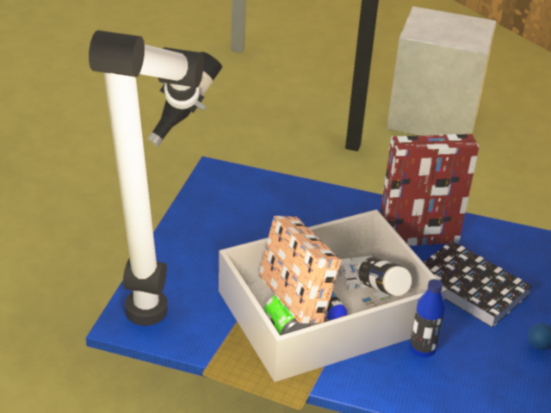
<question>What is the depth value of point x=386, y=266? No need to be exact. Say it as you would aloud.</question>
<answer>Two hundred fourteen centimetres</answer>
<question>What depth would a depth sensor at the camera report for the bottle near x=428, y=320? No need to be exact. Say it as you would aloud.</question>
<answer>Two hundred five centimetres</answer>
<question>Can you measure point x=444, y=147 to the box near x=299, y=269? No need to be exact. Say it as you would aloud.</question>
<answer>Forty-seven centimetres</answer>
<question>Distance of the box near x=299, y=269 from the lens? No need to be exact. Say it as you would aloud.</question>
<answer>Two hundred four centimetres</answer>
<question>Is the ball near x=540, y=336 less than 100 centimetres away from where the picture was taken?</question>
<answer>Nope</answer>
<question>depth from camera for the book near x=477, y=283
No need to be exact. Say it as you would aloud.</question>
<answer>Two hundred twenty-seven centimetres</answer>
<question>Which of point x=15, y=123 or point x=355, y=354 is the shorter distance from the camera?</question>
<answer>Point x=355, y=354</answer>
